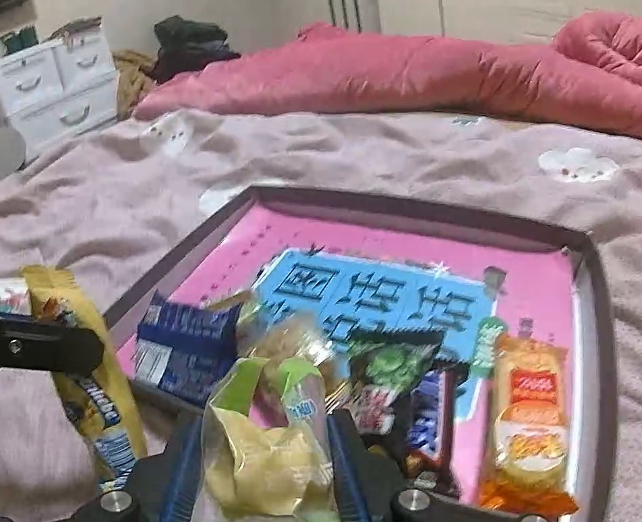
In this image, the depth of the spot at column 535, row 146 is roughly 42.3 cm.
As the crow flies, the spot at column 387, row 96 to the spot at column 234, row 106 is 26.4 cm.
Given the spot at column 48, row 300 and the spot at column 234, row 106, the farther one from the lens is the spot at column 234, row 106.
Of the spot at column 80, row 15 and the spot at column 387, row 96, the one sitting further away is the spot at column 80, row 15.
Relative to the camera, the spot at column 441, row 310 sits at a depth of 26.0 cm.
